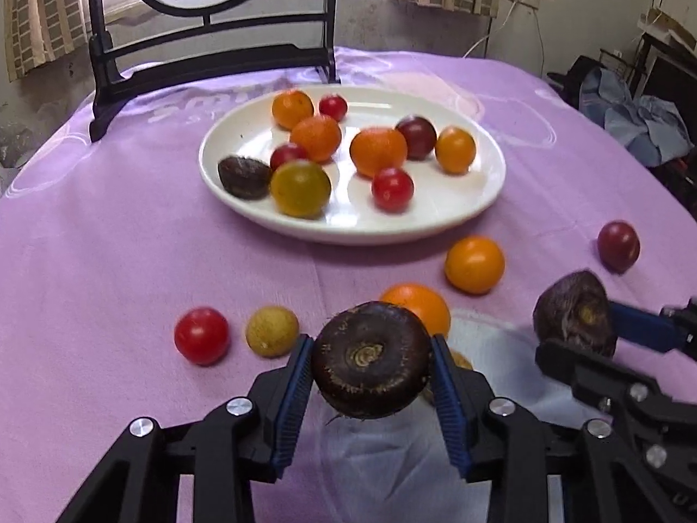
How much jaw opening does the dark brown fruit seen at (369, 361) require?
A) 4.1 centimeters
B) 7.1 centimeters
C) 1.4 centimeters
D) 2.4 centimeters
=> A
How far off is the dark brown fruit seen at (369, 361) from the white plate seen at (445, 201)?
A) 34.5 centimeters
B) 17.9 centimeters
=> B
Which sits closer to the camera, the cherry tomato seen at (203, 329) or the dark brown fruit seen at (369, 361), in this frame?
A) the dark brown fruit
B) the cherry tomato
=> A
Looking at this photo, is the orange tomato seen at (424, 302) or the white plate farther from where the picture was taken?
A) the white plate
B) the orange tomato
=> A
